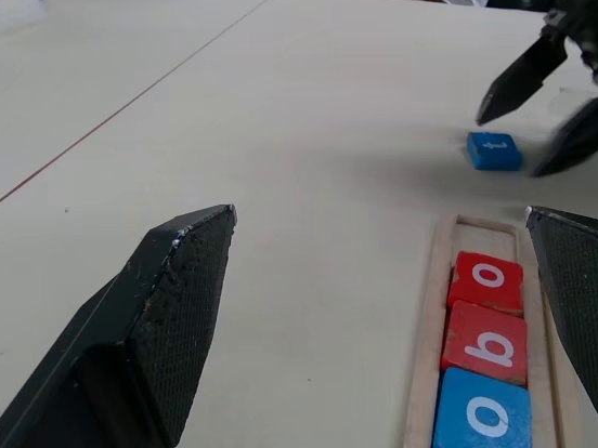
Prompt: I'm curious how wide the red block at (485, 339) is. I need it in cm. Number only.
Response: 3.1

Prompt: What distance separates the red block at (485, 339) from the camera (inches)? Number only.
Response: 6.8

